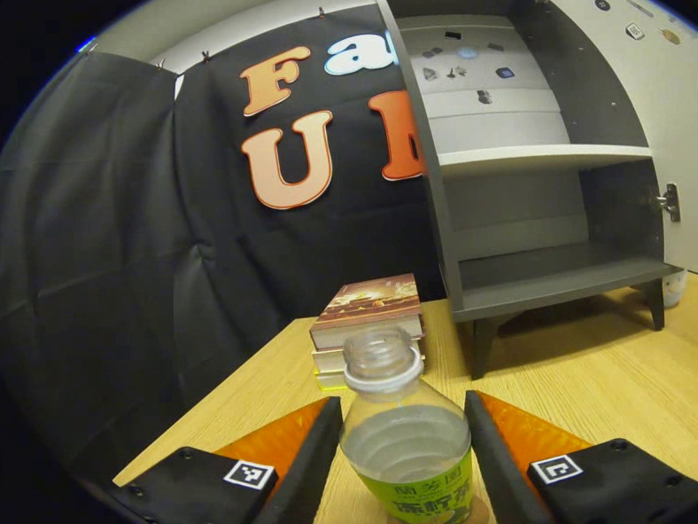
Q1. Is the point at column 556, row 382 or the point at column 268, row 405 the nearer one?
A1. The point at column 556, row 382

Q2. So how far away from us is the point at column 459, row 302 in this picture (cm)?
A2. 32.1 cm

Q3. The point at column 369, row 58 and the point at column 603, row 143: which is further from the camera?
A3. The point at column 369, row 58

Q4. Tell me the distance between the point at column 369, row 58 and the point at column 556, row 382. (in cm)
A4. 103.0 cm

